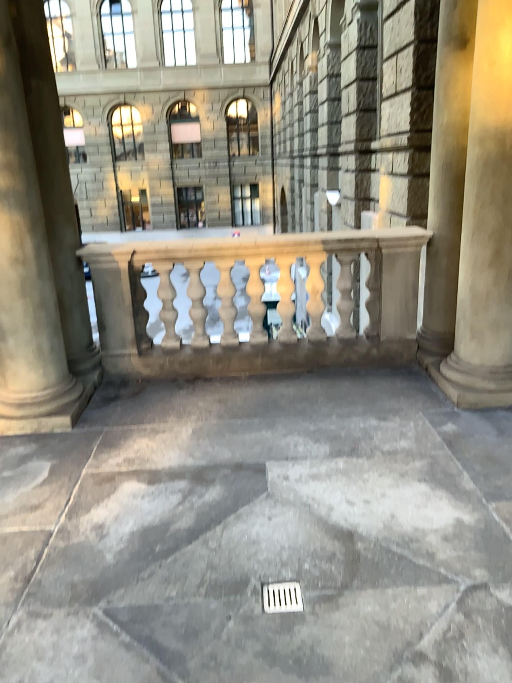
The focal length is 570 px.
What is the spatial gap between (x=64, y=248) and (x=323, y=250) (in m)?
1.84

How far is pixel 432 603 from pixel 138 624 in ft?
3.43

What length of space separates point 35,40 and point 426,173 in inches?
109

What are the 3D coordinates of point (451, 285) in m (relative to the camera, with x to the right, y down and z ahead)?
(1.47, -0.36, 4.28)

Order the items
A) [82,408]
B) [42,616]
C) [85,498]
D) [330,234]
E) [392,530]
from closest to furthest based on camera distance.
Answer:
[42,616] < [392,530] < [85,498] < [82,408] < [330,234]

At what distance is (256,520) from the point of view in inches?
102

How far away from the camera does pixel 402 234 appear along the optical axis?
13.3ft

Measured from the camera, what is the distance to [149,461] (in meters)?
3.11

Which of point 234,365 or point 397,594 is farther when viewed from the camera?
point 234,365

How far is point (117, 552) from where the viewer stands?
2.39 meters

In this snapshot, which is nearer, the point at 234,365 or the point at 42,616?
the point at 42,616

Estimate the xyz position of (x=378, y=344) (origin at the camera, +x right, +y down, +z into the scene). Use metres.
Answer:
(0.93, 0.08, 4.30)

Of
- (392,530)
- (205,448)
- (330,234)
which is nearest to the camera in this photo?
(392,530)

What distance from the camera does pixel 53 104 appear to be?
386 centimetres

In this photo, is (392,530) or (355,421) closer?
(392,530)

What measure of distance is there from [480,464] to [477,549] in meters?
0.67

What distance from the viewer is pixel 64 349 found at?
3732mm

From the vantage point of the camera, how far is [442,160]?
4.03 m

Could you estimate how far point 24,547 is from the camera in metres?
2.44

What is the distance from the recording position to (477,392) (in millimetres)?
3535

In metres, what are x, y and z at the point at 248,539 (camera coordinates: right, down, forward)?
(-0.03, 0.88, 2.45)

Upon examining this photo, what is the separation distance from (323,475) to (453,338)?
1.56 m

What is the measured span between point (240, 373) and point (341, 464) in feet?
4.82
